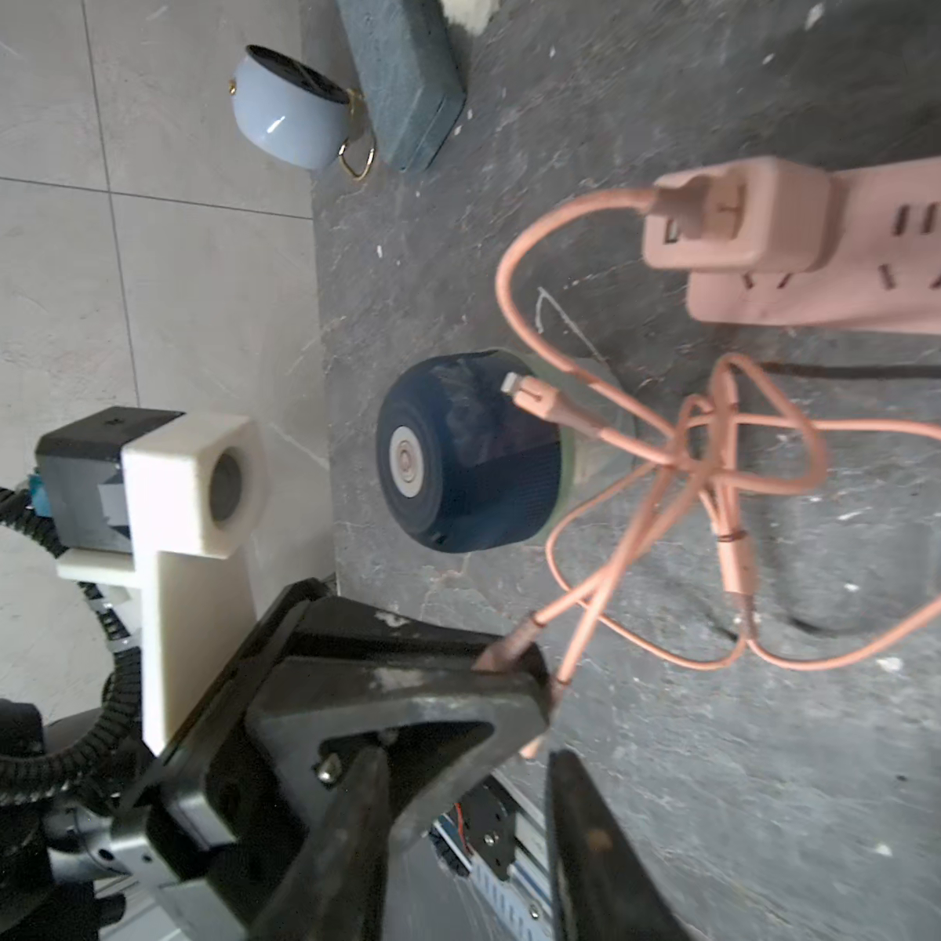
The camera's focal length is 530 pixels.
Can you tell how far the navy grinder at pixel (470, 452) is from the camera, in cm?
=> Around 21.3 cm.
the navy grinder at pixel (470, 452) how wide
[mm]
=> About 93 mm, judging by the image.
